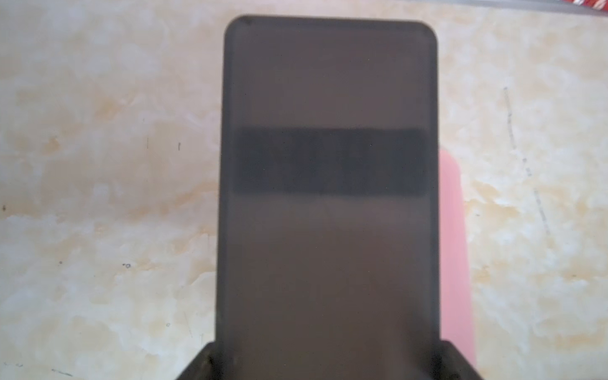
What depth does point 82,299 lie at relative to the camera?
214mm

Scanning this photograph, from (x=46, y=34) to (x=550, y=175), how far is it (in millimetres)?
474

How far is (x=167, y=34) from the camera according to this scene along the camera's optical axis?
0.274 meters

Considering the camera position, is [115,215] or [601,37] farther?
[601,37]

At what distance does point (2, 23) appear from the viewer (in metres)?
0.267

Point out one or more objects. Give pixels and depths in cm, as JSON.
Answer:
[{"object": "black case", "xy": [329, 210], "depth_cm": 8.5}]

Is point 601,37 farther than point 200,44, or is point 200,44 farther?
point 601,37

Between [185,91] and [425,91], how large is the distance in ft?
0.752

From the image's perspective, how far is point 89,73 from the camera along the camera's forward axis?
25.9 cm

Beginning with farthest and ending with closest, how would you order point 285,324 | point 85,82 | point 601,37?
point 601,37 > point 85,82 > point 285,324

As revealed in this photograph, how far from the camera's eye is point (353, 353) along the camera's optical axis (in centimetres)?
8.1

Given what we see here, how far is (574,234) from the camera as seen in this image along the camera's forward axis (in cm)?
24.2

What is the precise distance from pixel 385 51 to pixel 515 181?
0.243 meters

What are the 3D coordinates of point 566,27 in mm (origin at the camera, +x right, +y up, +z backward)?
(304, 175, -305)

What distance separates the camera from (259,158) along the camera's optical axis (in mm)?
87

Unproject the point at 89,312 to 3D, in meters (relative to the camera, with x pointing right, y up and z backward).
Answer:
(-0.152, -0.082, -0.212)

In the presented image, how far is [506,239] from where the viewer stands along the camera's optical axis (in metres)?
0.238

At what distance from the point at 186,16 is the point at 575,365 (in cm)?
44.8
